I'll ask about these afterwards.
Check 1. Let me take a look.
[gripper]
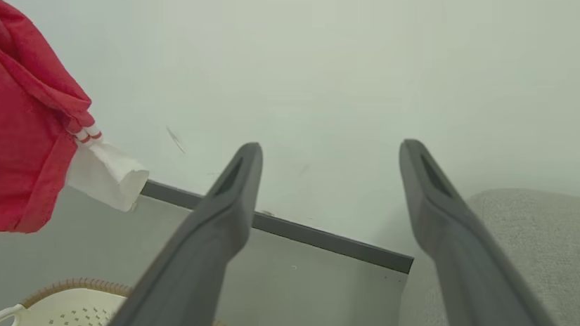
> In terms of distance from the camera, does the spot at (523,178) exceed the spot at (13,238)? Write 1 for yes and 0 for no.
0
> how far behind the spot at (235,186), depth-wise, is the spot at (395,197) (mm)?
464 mm.
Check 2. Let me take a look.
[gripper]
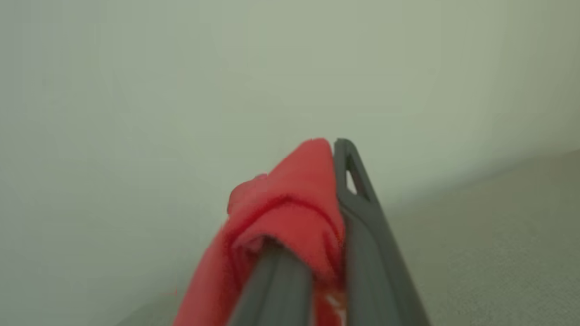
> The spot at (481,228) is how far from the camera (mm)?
415 mm.
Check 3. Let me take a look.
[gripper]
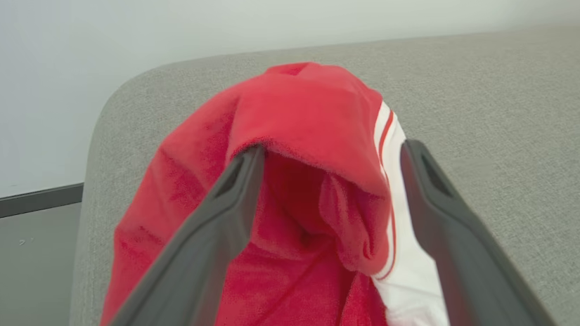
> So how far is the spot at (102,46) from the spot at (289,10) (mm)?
249 mm.
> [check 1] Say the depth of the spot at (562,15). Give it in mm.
334 mm.
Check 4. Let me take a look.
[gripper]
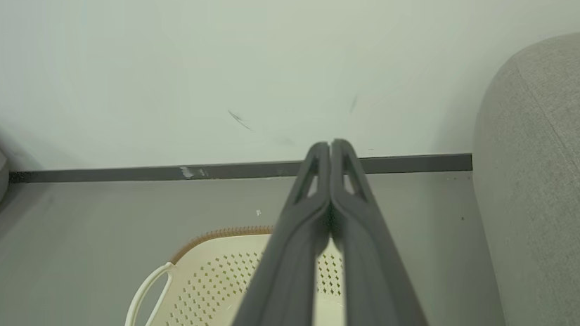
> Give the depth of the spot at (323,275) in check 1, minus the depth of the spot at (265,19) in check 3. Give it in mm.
178 mm.
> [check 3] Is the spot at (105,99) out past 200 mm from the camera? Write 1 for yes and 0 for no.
1
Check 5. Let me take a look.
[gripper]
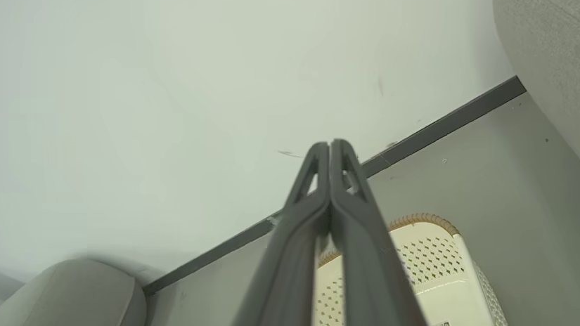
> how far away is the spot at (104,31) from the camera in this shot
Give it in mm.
592 mm.
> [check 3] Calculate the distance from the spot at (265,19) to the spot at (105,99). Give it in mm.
263 mm.
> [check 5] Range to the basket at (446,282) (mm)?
519 mm.
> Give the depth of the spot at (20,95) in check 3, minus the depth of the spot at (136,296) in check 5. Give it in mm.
-646 mm.
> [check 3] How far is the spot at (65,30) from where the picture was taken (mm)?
430 mm.
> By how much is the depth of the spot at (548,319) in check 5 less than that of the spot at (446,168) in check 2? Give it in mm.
198 mm.
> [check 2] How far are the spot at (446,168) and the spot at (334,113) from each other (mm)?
264 mm.
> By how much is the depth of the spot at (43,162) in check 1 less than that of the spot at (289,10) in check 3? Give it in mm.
216 mm.
